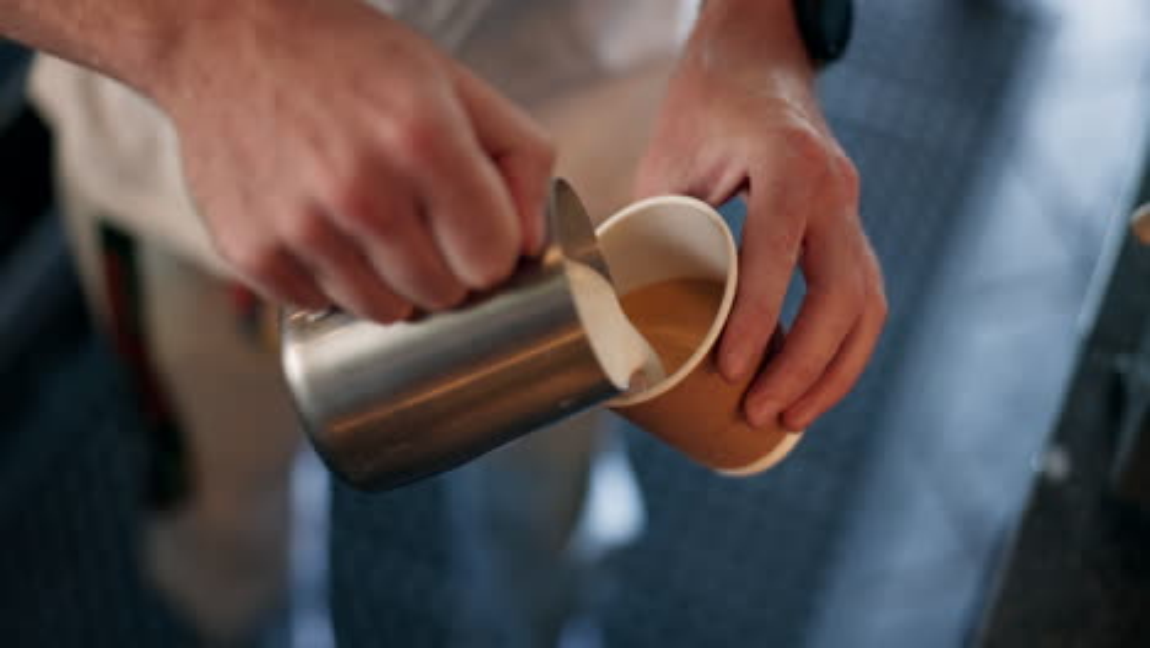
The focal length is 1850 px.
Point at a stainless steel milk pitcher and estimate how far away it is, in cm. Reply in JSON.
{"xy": [468, 366], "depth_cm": 59.0}
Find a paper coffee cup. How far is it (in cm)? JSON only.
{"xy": [699, 379], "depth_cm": 65.4}
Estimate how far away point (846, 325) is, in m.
0.704
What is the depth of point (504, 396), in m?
0.598
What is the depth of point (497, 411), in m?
0.602
